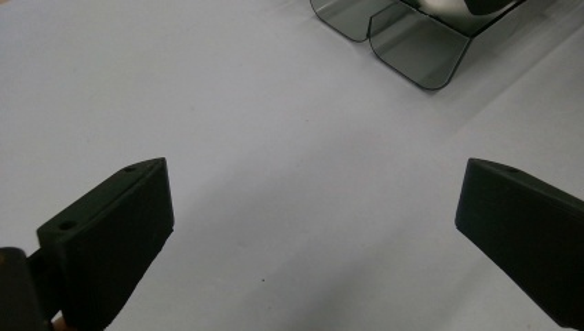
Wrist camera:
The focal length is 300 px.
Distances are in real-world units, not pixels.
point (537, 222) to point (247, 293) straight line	112 millimetres
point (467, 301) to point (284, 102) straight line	140 millimetres
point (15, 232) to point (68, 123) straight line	72 millimetres
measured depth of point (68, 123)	193 millimetres
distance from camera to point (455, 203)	147 millimetres
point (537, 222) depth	66 millimetres
